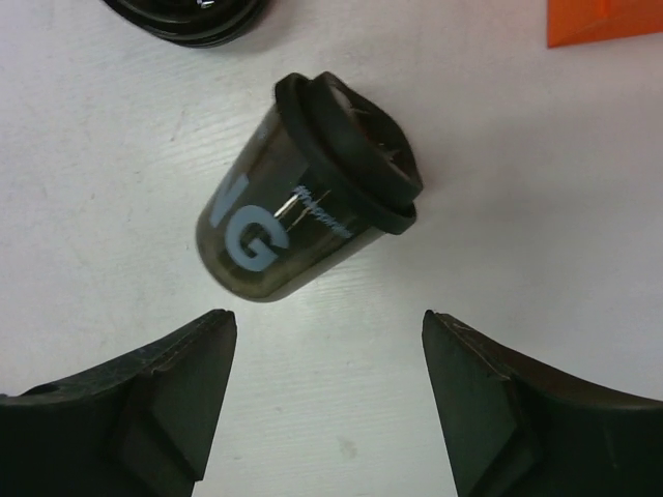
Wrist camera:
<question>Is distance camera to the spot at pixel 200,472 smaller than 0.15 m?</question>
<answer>Yes.</answer>
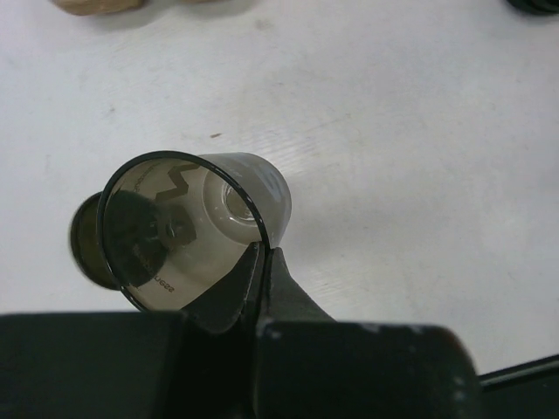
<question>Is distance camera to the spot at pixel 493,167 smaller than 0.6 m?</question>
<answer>Yes.</answer>
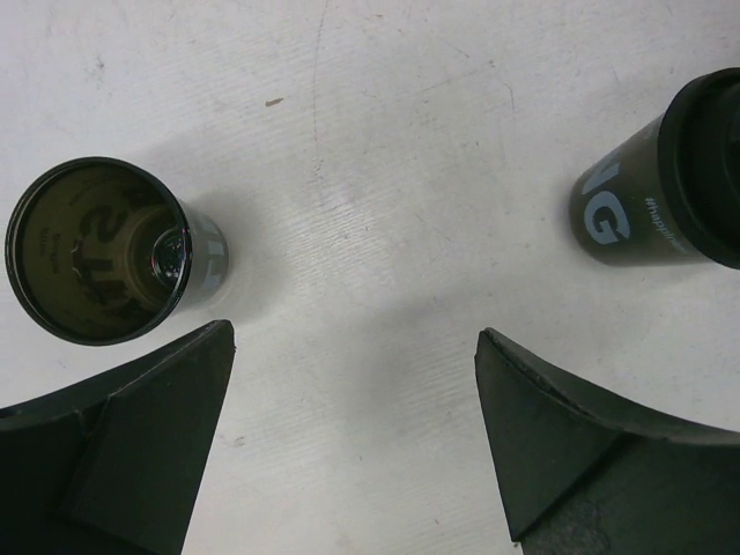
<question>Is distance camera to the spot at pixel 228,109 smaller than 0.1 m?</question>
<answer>No.</answer>
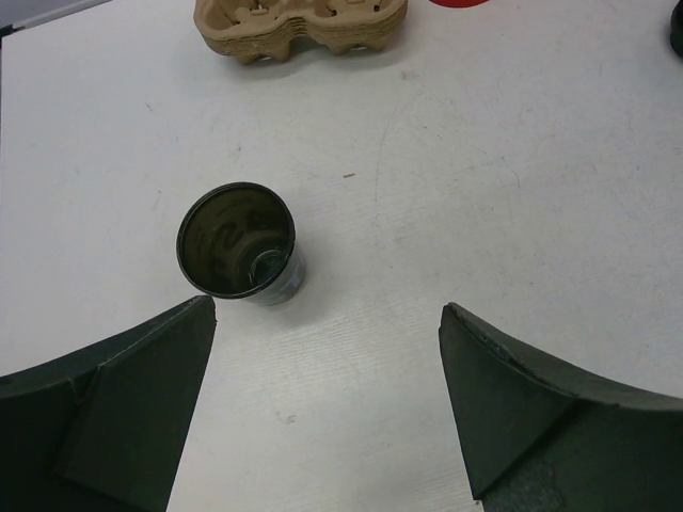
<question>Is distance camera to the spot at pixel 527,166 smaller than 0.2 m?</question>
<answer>No.</answer>
